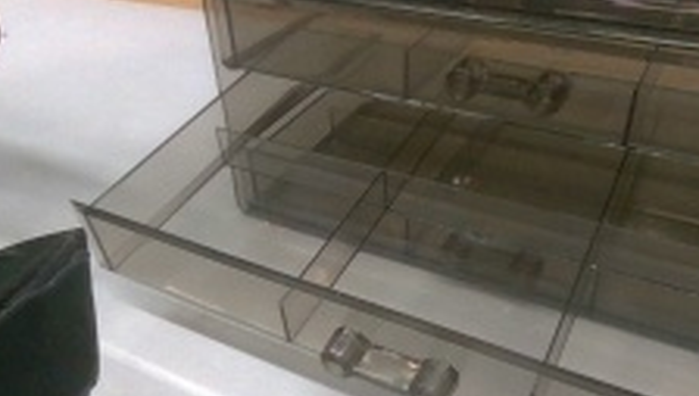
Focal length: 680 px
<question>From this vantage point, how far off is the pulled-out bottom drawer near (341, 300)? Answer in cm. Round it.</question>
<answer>17</answer>
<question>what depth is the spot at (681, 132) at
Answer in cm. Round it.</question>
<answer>19</answer>
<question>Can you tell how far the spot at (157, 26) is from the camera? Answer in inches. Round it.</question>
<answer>20</answer>
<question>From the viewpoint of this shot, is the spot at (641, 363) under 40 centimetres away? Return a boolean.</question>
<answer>true</answer>
